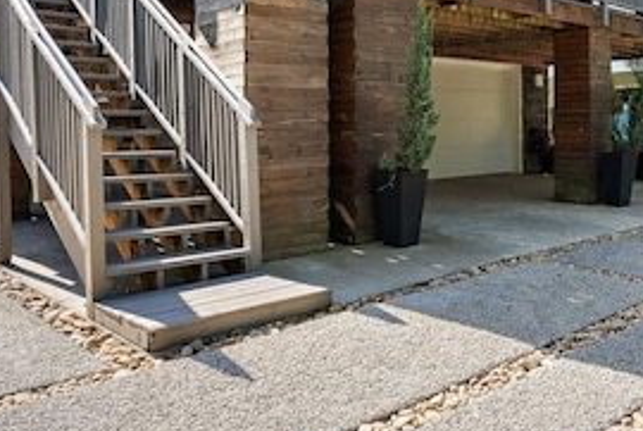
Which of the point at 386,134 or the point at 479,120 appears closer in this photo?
the point at 386,134

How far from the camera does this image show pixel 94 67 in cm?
671

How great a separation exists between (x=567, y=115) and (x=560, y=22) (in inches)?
46.9

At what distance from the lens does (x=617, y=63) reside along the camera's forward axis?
13.2 metres

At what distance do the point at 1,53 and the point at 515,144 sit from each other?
33.2 feet

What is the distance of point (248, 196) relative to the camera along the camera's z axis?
194 inches

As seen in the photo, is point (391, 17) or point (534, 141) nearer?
point (391, 17)

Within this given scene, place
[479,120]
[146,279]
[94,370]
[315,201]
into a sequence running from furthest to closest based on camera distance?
[479,120]
[315,201]
[146,279]
[94,370]

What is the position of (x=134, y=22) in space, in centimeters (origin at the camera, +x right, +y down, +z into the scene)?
(-151, -163, 621)

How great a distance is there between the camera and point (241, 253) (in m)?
4.95

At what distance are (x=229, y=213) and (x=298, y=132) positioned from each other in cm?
98

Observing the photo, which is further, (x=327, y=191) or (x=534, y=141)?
(x=534, y=141)

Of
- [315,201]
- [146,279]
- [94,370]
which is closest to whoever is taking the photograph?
[94,370]

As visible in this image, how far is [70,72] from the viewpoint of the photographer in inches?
186

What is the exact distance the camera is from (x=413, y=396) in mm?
3221

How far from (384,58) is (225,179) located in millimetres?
1965

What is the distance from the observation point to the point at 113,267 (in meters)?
4.57

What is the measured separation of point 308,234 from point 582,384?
3120 mm

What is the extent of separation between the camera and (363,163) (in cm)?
631

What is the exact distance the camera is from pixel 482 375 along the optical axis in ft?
11.2

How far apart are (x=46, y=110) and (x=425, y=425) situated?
137 inches

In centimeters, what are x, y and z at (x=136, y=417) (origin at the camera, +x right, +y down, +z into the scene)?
(-71, 80, 321)

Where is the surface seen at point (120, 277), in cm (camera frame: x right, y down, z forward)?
(-118, 35, 475)
